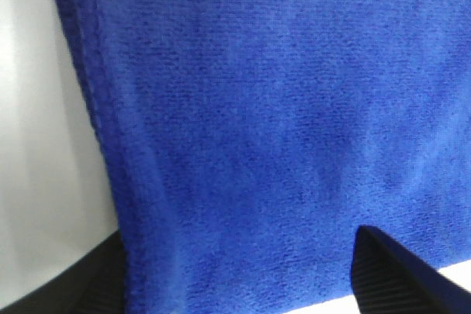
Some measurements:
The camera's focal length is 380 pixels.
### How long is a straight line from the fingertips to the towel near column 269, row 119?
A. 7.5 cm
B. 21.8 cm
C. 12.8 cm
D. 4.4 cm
D. 4.4 cm

